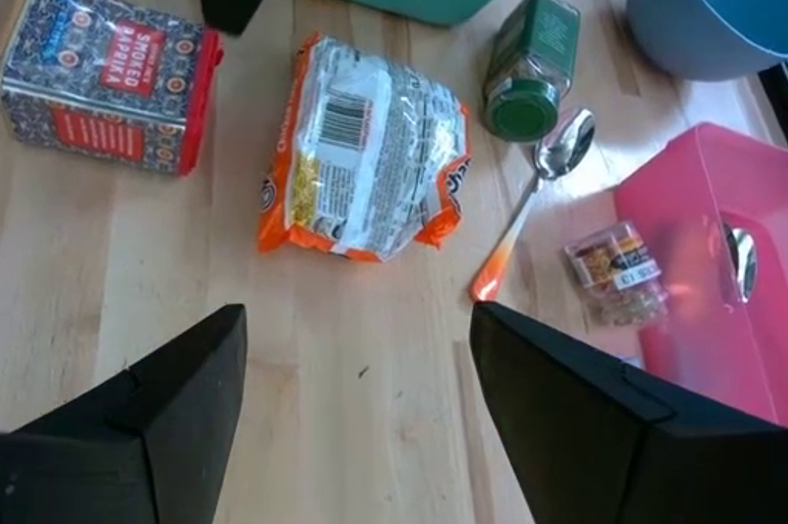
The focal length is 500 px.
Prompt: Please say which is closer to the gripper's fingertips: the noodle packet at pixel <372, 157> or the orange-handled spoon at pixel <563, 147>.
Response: The noodle packet.

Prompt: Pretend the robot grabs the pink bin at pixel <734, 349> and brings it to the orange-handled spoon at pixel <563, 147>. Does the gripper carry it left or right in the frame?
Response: Left.

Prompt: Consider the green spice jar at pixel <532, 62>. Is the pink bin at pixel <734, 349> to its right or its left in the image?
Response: Right.

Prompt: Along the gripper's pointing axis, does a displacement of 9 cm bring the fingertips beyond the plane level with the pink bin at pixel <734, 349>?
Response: No.

